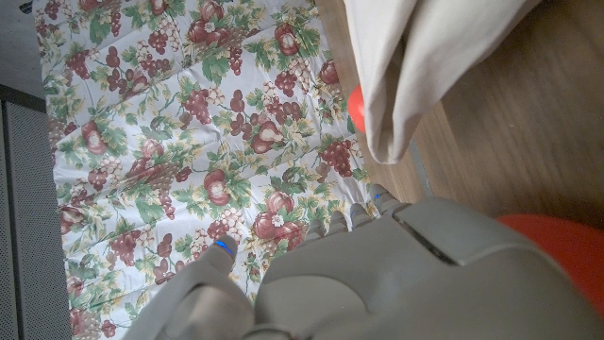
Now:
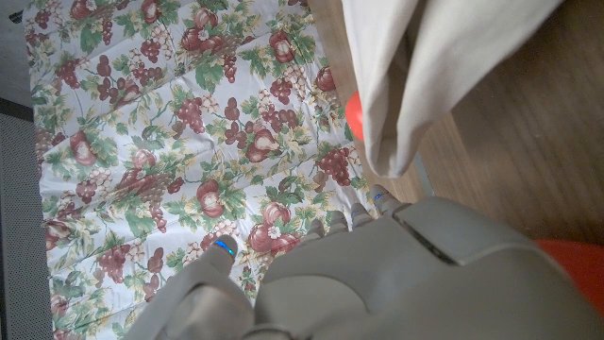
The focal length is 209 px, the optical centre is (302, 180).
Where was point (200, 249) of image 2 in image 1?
[207, 236]
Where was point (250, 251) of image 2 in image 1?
[255, 238]
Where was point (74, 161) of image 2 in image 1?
[85, 149]
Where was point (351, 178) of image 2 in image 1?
[353, 170]
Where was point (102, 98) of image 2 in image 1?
[111, 89]
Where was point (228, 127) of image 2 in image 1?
[234, 119]
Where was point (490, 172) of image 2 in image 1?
[474, 159]
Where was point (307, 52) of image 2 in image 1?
[311, 45]
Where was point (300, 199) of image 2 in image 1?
[303, 189]
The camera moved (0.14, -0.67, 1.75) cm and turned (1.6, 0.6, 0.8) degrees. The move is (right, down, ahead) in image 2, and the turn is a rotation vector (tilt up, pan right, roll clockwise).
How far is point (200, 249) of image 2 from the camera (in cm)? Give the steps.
In image 1: (207, 236)
Lens distortion: small
Without the rotation = (207, 236) rotated by (-1.6, -0.6, -0.8) degrees = (204, 244)
Disparity in y = 244 − 249 = -5 px, too small to triangulate
Estimated depth ≈ 52.2 cm
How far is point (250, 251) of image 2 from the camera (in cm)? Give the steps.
In image 1: (255, 238)
Lens distortion: small
Without the rotation = (255, 238) rotated by (-1.6, -0.6, -0.8) degrees = (253, 245)
Disparity in y = 245 − 251 = -6 px, too small to triangulate
Estimated depth ≈ 50.8 cm
